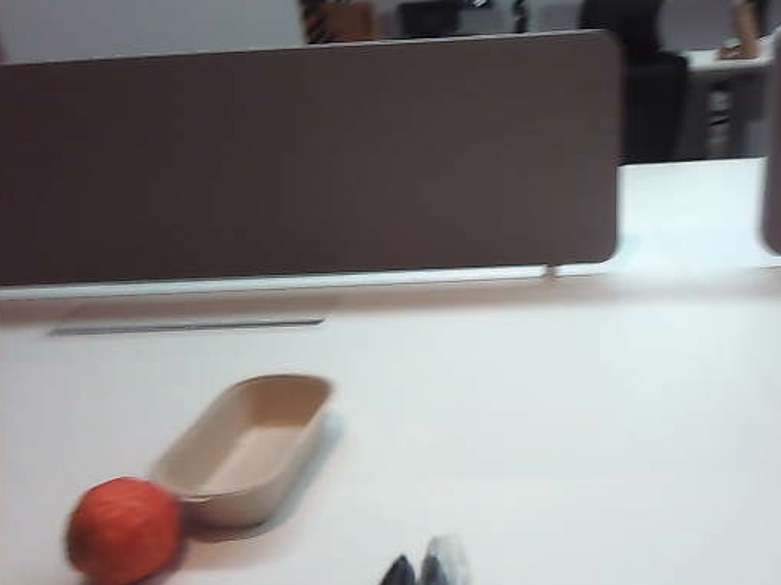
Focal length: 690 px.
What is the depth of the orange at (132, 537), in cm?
49.0
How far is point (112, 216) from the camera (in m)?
0.984
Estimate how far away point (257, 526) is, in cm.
56.5
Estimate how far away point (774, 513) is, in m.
0.546
